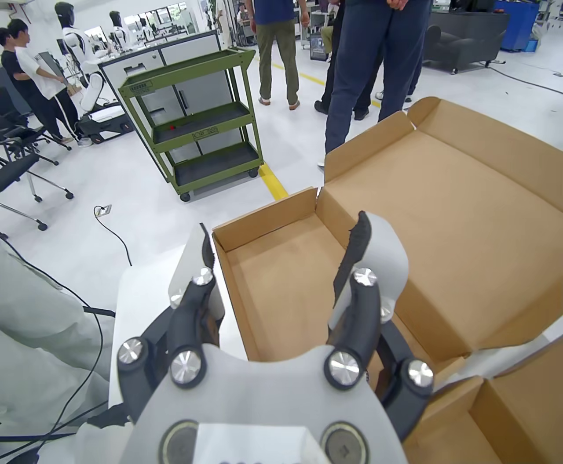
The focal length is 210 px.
I'd like to know which is nearer the camera: the point at [157, 170] or the point at [170, 51].
Answer: point at [170, 51]
For the log: distance between the point at [157, 170] and the point at [170, 51] (meters)? Leave out the unit.
Answer: 1.00
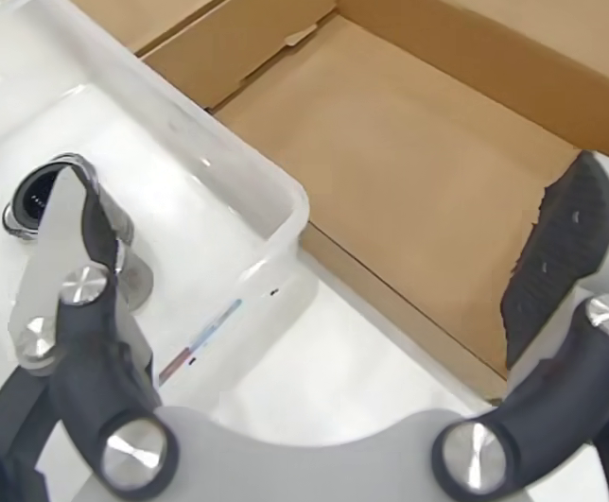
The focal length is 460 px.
I'd like to know which is nearer the camera: the point at [139, 146] or the point at [400, 329].
Answer: point at [400, 329]
For the log: distance between the point at [603, 267] and the point at [366, 390] (meters)? Leave out the unit.
Answer: 0.23
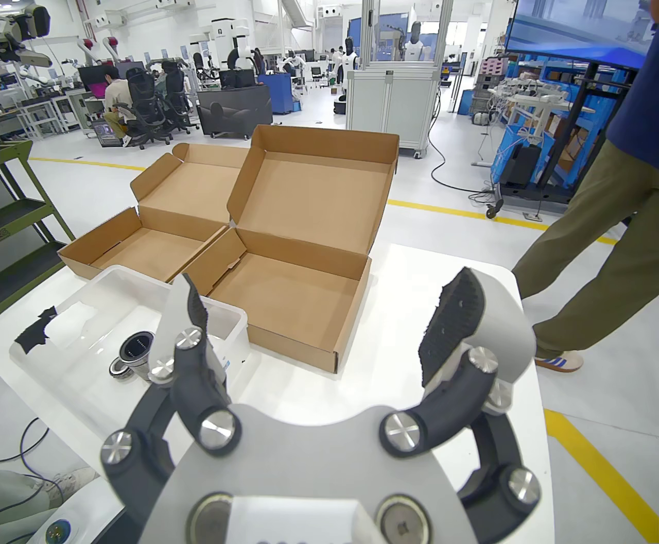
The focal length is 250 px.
I'd like to know which is nearer the camera: the point at [408, 19] or the point at [168, 101].
Answer: point at [408, 19]
For the log: distance between the point at [542, 372] and the point at [506, 358] (meters)? Leave out the unit.
Answer: 1.26
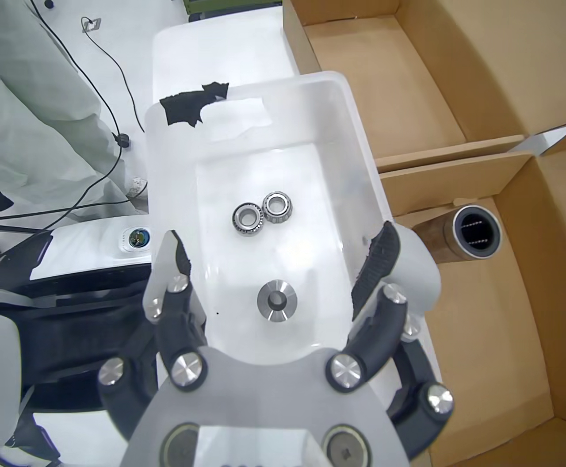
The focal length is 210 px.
I'd like to know which is nearer the camera: the point at [253, 405] or the point at [287, 255].
Answer: point at [253, 405]
For the log: distance between the point at [339, 273] and the point at [253, 405] (meters)? Leave out the unit.
Answer: 0.21
